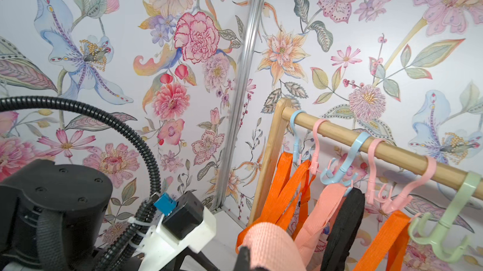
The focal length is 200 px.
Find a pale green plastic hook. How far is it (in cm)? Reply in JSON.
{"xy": [450, 255], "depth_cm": 29.7}
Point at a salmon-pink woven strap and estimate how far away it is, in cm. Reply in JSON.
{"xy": [326, 207], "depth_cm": 39.8}
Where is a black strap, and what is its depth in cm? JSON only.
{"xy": [342, 236], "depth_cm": 37.6}
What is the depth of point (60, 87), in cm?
45.8
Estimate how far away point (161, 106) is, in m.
0.642
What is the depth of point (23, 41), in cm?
39.5
